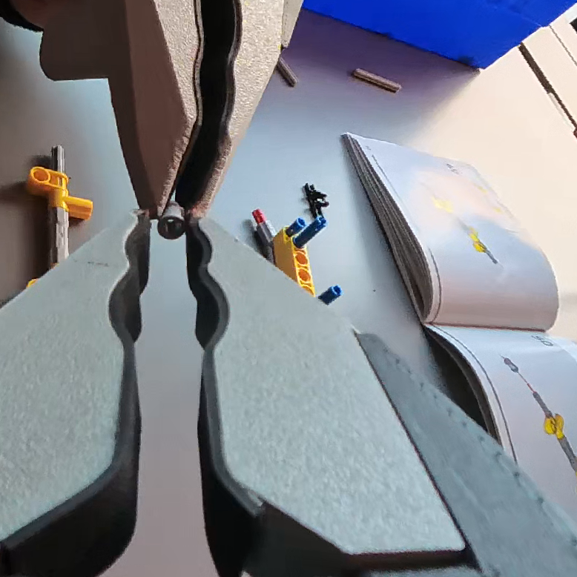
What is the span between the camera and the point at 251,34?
6.53 inches

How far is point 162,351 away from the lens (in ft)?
0.681

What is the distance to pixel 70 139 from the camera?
0.230 meters

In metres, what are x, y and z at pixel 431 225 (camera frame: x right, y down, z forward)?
(0.068, -0.032, 0.327)

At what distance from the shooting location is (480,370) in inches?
11.27

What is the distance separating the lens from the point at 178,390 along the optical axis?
0.670 feet

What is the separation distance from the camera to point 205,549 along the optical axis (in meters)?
0.182

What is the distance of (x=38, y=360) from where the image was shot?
0.275ft

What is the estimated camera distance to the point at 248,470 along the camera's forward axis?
0.242ft

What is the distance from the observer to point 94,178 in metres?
0.228

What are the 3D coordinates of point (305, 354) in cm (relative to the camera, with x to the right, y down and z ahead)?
(0.1, 1.0, 9.4)
